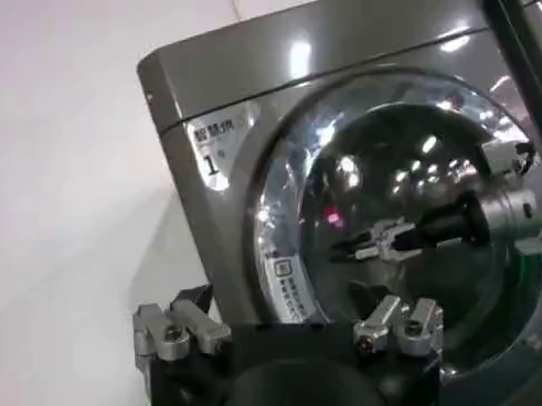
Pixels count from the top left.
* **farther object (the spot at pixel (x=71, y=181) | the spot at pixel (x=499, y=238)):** The spot at pixel (x=71, y=181).
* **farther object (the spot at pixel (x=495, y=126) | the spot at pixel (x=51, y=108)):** The spot at pixel (x=51, y=108).
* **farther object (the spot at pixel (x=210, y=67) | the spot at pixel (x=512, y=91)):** The spot at pixel (x=512, y=91).
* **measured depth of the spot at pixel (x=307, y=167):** 59.0 cm.
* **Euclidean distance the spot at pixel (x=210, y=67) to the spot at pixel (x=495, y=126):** 49.9 cm.
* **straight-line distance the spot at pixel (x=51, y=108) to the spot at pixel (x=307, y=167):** 113.0 cm.
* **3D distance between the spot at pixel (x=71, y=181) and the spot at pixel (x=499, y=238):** 126.9 cm.
